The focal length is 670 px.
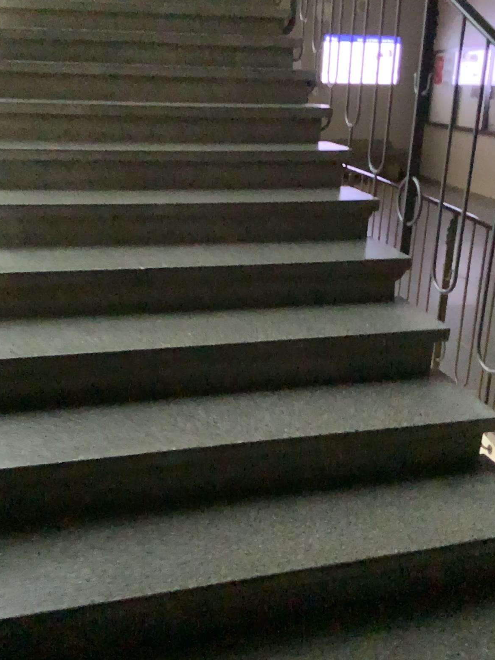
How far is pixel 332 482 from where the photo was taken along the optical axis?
1891 mm

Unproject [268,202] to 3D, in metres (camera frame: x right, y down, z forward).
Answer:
(0.08, -0.49, 2.57)

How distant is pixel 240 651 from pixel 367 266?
4.40 feet

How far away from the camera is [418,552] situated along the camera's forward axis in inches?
65.6

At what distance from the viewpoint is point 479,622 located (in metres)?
1.65

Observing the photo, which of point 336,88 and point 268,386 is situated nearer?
point 268,386

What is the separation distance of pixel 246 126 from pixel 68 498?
1899 millimetres

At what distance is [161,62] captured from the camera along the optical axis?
3.24m

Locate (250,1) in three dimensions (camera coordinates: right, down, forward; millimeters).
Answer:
(15, -1859, 3716)

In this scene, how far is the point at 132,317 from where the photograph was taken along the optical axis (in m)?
2.15

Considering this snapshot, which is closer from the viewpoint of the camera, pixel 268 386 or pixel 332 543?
pixel 332 543

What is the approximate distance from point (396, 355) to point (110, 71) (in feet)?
6.43

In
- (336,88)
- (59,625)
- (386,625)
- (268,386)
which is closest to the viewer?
(59,625)

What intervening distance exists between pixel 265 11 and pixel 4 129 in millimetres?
1697

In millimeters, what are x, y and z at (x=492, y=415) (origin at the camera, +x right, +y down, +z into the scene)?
(707, 247, 1978)

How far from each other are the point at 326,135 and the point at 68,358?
1.65m

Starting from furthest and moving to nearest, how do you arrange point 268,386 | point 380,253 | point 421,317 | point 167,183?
point 167,183, point 380,253, point 421,317, point 268,386

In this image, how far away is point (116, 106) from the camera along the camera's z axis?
9.65 ft

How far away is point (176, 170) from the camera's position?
271cm

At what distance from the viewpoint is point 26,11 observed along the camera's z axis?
3.42 meters

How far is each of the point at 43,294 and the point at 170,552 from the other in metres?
0.99

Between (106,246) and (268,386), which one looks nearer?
(268,386)

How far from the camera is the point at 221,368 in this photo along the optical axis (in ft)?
6.71
